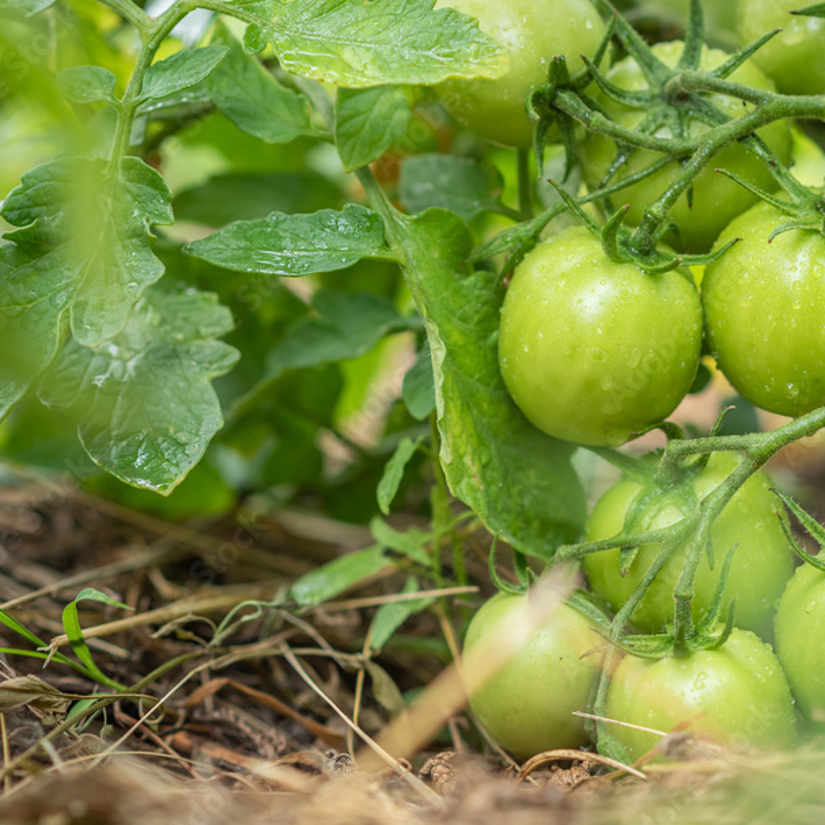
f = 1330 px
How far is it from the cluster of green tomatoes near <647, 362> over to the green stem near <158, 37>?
14.6 centimetres
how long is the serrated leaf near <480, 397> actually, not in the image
9.4 centimetres
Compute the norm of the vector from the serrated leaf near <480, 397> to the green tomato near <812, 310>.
8.9 centimetres
